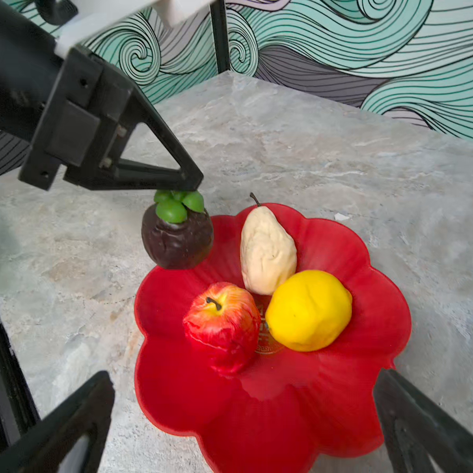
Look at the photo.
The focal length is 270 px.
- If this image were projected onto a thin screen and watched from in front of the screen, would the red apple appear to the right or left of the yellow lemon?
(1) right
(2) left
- (2) left
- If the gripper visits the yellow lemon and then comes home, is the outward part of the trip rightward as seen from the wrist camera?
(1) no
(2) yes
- (2) yes
